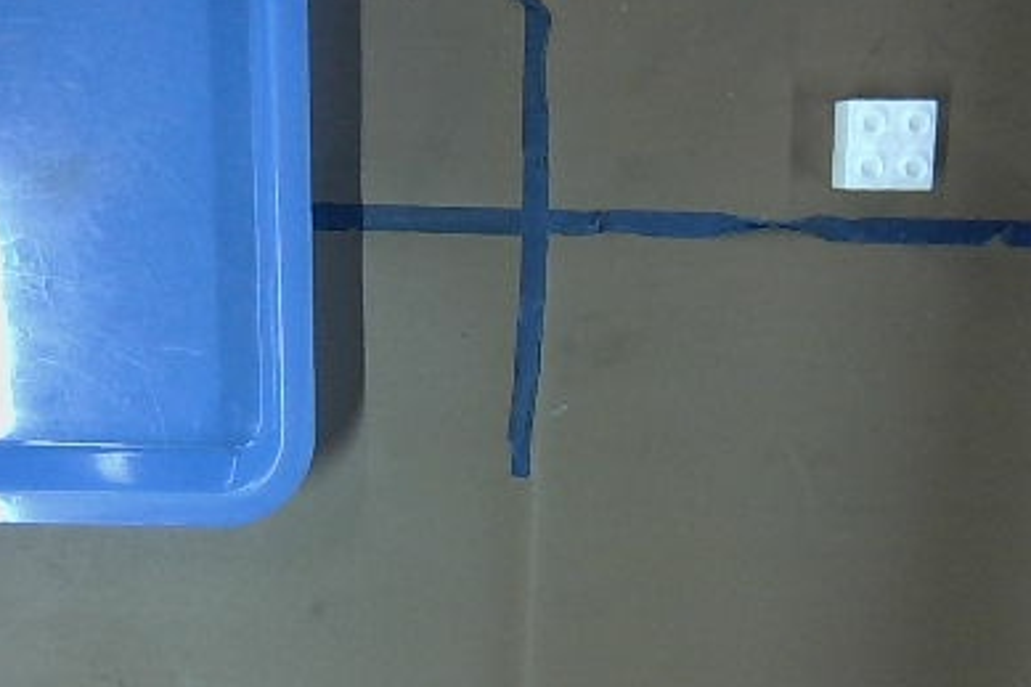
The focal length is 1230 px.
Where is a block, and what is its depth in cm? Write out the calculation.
Pixel: (886, 136)
Opposite edges: (836, 144), (934, 144)
Size in the image = 934 - 836 = 98 px
Real size ~ 3.5 cm
Depth = focal length * real size / size in the image = 1230 * 3.5 / 98 = 43.9 cm
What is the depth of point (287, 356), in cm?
45.0
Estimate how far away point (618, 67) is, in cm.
45.8
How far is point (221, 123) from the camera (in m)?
0.46
